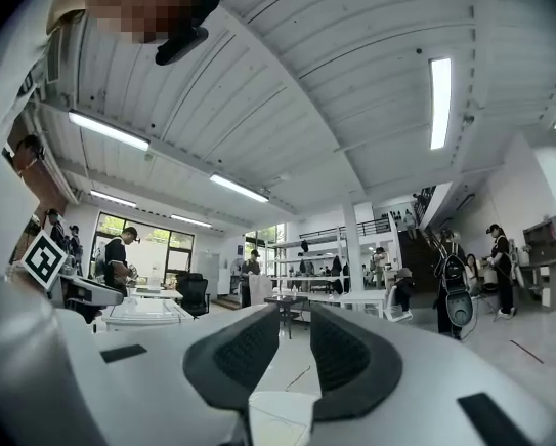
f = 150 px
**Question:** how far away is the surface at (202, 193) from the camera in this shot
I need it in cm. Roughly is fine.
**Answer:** 345 cm.

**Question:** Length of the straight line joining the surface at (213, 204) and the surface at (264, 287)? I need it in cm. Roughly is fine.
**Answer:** 250 cm.

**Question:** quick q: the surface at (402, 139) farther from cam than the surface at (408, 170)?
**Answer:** No.

